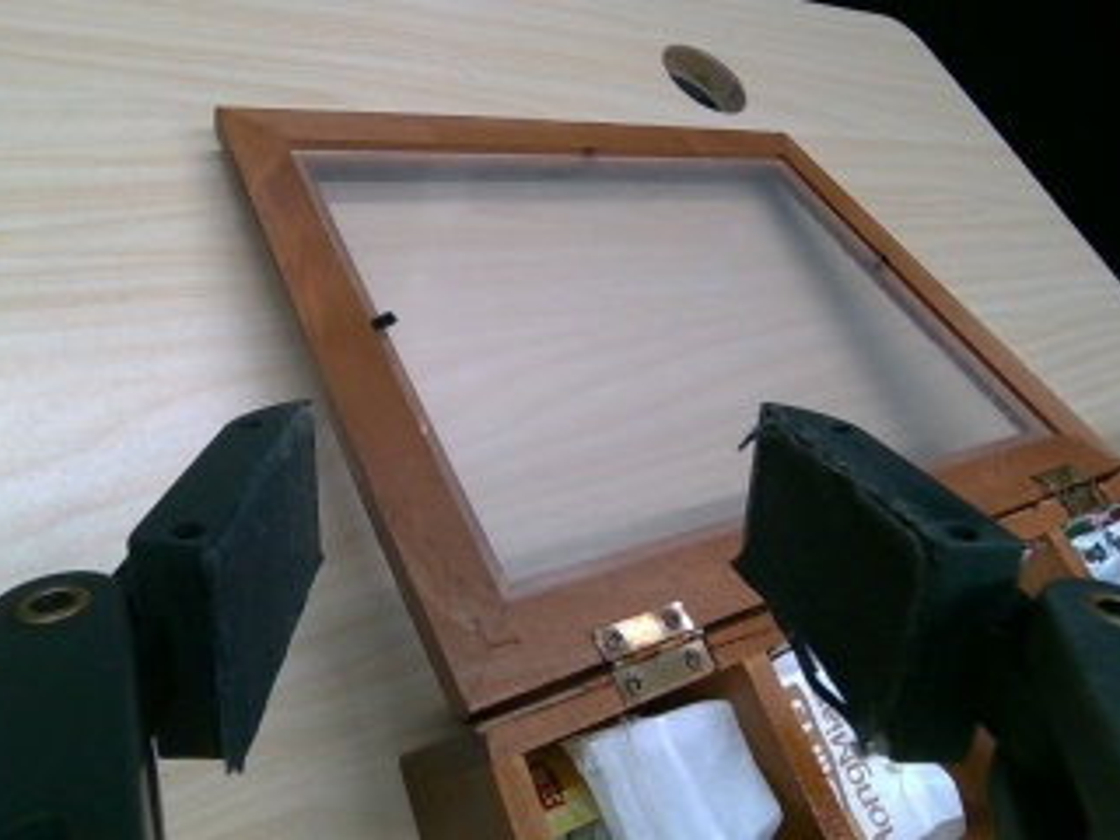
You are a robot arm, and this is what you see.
- If y coordinates were measured upward from the bottom edge of the photo, which of the lid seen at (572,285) or the hinge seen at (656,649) would have the smaller y?
- The hinge.
- Switching sharp focus from the lid to the hinge, should the focus distance move farther or nearer?
- Nearer.
- If a loop walks image rows from top to bottom, which of the hinge or the lid does it hit first?
- The lid.
